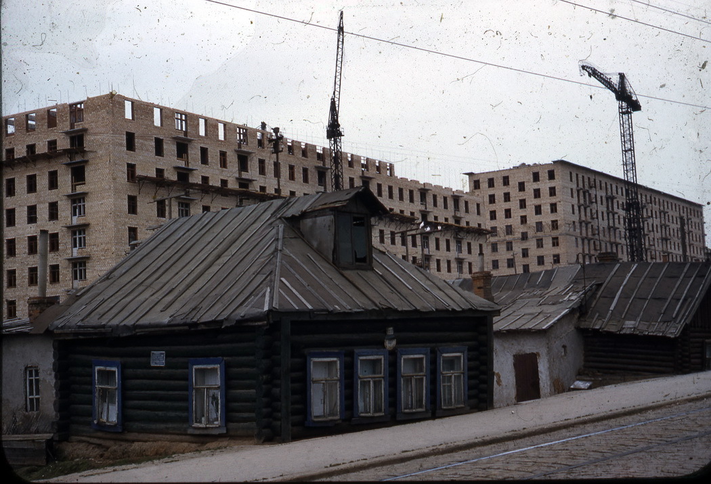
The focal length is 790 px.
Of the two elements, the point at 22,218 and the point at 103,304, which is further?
the point at 22,218

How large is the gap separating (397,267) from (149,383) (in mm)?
8037

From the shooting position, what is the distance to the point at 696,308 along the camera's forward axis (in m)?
33.4

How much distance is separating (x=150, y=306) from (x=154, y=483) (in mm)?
8241

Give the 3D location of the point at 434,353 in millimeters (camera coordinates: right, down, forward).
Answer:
(2170, 3074, 21750)

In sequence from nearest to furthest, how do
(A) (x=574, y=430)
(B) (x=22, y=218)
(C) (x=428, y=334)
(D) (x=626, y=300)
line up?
(A) (x=574, y=430), (C) (x=428, y=334), (D) (x=626, y=300), (B) (x=22, y=218)

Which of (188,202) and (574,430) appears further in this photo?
(188,202)

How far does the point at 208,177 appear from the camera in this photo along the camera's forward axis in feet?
239

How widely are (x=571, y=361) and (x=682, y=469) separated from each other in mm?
23370

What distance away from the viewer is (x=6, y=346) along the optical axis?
81.3ft

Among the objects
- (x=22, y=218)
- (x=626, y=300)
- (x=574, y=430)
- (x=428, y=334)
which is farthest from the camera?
(x=22, y=218)

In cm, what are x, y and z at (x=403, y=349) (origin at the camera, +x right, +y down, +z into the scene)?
(127, 283, 2078)

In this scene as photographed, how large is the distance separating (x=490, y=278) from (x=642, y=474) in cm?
1858

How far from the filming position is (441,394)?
856 inches

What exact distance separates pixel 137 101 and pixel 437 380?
52424 millimetres

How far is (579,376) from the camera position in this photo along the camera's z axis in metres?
34.7

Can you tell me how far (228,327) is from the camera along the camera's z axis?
1855 centimetres

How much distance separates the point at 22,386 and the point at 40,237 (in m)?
5.51

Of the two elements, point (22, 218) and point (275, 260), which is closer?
point (275, 260)

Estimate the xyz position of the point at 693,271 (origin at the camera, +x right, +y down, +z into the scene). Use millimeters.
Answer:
(15189, 1338, 35500)

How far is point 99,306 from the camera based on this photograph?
21.9 metres

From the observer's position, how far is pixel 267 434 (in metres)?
17.9

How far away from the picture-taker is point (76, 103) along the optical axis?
67.1 m
